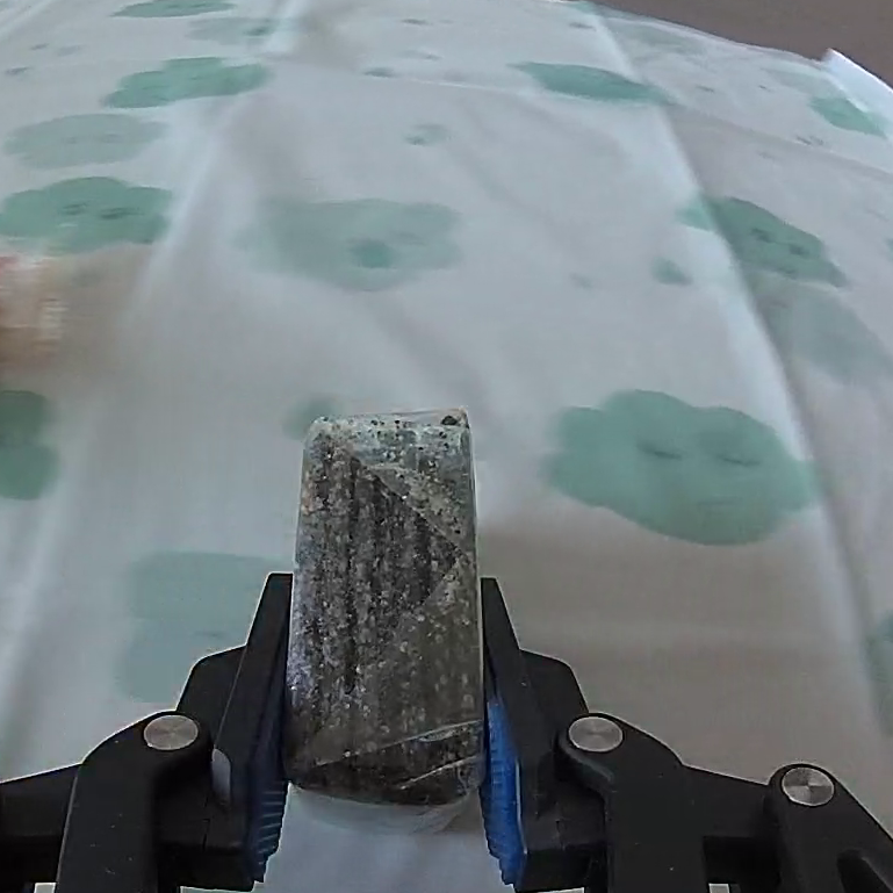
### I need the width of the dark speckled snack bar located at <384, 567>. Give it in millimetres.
26 millimetres

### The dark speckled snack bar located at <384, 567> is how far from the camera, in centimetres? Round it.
10 centimetres

